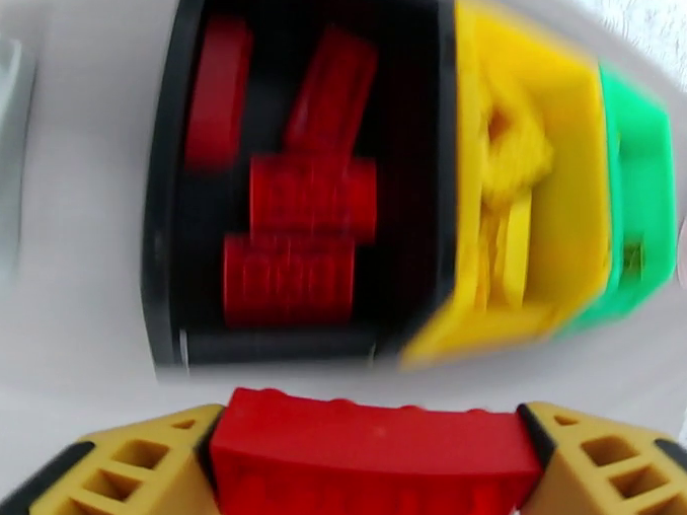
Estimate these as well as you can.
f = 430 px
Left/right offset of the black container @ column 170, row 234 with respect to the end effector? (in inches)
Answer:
Left: 2.4 in
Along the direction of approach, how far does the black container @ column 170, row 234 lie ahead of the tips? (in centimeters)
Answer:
5.3 cm
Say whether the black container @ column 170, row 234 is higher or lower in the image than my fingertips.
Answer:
Higher
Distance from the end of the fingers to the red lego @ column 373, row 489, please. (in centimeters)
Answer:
2.5 cm
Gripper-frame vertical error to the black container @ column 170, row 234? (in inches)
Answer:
Up: 1.0 in
